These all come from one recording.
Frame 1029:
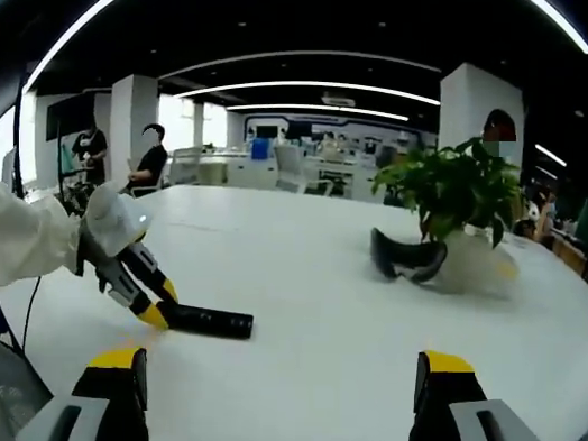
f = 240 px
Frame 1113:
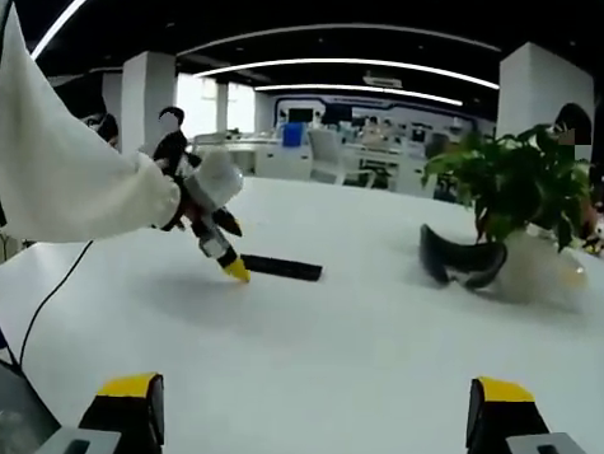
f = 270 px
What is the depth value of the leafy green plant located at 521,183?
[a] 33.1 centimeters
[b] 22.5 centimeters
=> [a] 33.1 centimeters
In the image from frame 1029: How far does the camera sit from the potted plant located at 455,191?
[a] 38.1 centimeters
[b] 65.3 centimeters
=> [a] 38.1 centimeters
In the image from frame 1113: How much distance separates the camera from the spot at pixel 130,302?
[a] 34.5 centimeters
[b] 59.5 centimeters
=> [a] 34.5 centimeters
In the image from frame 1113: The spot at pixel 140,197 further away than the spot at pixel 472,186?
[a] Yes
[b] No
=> [b] No
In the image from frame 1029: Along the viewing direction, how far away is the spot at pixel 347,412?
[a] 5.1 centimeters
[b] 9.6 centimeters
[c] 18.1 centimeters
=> [c] 18.1 centimeters
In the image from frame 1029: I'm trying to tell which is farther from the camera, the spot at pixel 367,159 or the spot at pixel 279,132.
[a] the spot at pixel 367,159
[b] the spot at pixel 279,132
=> [b] the spot at pixel 279,132
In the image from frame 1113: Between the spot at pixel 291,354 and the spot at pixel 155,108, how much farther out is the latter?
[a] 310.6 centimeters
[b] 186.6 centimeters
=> [a] 310.6 centimeters
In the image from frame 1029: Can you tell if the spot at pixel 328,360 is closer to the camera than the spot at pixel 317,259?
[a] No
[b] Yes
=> [b] Yes
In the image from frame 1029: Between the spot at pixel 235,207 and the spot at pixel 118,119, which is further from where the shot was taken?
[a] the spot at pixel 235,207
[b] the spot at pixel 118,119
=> [b] the spot at pixel 118,119
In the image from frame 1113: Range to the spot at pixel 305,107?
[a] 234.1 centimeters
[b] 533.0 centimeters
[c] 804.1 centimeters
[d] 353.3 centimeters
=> [b] 533.0 centimeters
